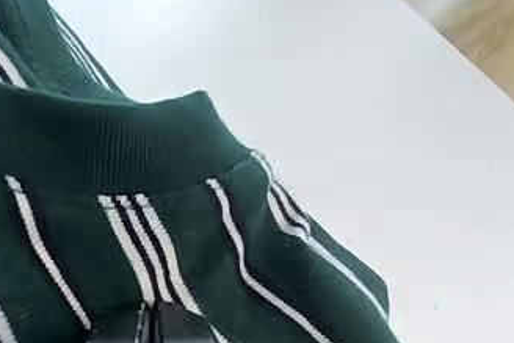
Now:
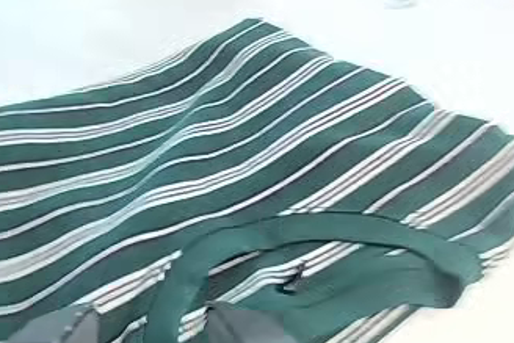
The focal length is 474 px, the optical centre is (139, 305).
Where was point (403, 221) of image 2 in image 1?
moved
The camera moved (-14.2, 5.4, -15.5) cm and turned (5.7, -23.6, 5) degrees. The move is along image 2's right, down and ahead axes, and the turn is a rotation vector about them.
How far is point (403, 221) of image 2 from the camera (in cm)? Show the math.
In image 1: it moved, so can't triangulate
Estimated depth: about 21.9 cm
